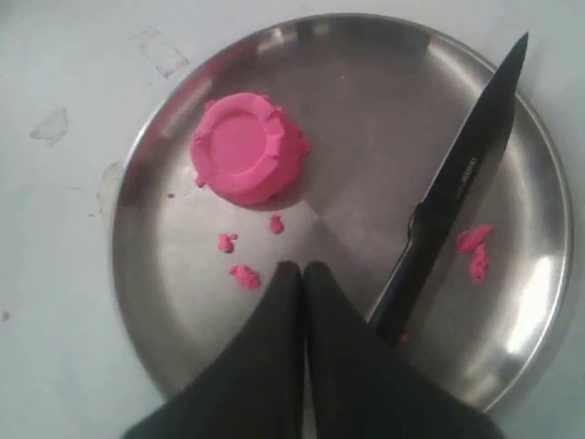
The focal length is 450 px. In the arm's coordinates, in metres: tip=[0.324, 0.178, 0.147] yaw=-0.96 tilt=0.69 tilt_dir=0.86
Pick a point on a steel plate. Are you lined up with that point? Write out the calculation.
Steel plate: pixel (366, 101)
Going straight down, the gripper lands at: (333, 332)
Gap right in the image ≈ 0.023 m
Gap up in the image ≈ 0.139 m
Image right, in the arm's axes = (cos(yaw), sin(yaw)) = (cos(-0.96), sin(-0.96)) = (0.574, -0.819)
Image up, in the arm's axes = (-sin(yaw), cos(yaw)) = (0.819, 0.574)
Move = gap right · image right + gap up · image up = 0.023 · (0.574, -0.819) + 0.139 · (0.819, 0.574) = (0.127, 0.061) m
Goal = tip + move = (0.324, 0.178) + (0.127, 0.061) = (0.451, 0.239) m
Length of the move = √(0.127² + 0.061²) = 0.141 m
Lined up (within 0.02 m)? 0.141 ≥ 0.02, so no
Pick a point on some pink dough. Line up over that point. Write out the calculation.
Pink dough: pixel (245, 147)
Going straight down, the gripper lands at: (333, 332)
Gap right in the image ≈ -0.045 m
Gap up in the image ≈ 0.098 m
Image right, in the arm's axes = (cos(yaw), sin(yaw)) = (cos(-0.96), sin(-0.96)) = (0.574, -0.819)
Image up, in the arm's axes = (-sin(yaw), cos(yaw)) = (0.819, 0.574)
Move = gap right · image right + gap up · image up = -0.045 · (0.574, -0.819) + 0.098 · (0.819, 0.574) = (0.054, 0.093) m
Goal = tip + move = (0.324, 0.178) + (0.054, 0.093) = (0.378, 0.271) m
Length of the move = √(0.054² + 0.093²) = 0.108 m
Lined up before moving (within 0.02 m)? 0.108 ≥ 0.02, so no
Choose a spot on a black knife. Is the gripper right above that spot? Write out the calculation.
Black knife: pixel (462, 178)
Going straight down, the gripper lands at: (333, 332)
Gap right in the image ≈ 0.074 m
Gap up in the image ≈ 0.083 m
Image right, in the arm's axes = (cos(yaw), sin(yaw)) = (cos(-0.96), sin(-0.96)) = (0.574, -0.819)
Image up, in the arm's axes = (-sin(yaw), cos(yaw)) = (0.819, 0.574)
Move = gap right · image right + gap up · image up = 0.074 · (0.574, -0.819) + 0.083 · (0.819, 0.574) = (0.110, -0.013) m
Goal = tip + move = (0.324, 0.178) + (0.110, -0.013) = (0.434, 0.165) m
Length of the move = √(0.110² + (-0.013)²) = 0.111 m
Lined up (within 0.02 m)? 0.111 ≥ 0.02, so no
